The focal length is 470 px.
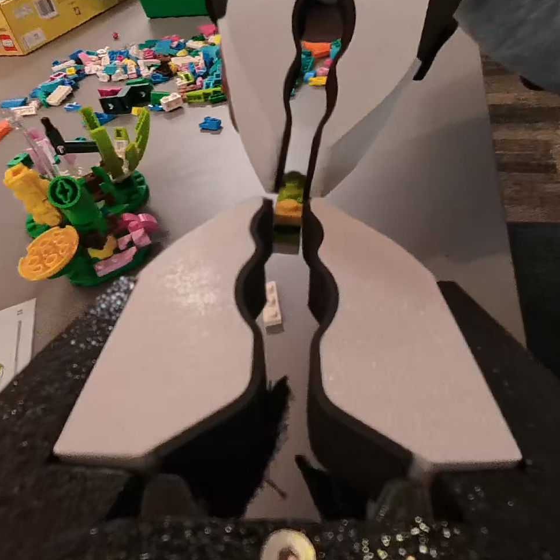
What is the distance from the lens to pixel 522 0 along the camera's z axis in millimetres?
213

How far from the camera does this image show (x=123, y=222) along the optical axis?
262 mm

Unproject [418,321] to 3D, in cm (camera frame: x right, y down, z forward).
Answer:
(2.6, 0.7, 8.6)

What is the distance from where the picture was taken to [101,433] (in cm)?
6.9

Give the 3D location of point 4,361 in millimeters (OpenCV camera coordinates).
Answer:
(-129, 36, 224)

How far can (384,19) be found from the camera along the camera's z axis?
136 mm

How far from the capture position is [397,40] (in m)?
0.136

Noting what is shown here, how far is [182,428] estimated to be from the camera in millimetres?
69

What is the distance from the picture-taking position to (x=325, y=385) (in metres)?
0.075

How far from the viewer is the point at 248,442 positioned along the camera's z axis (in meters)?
0.077

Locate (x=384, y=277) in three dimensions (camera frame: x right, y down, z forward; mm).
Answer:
(22, -1, 96)

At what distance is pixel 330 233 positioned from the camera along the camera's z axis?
0.109m
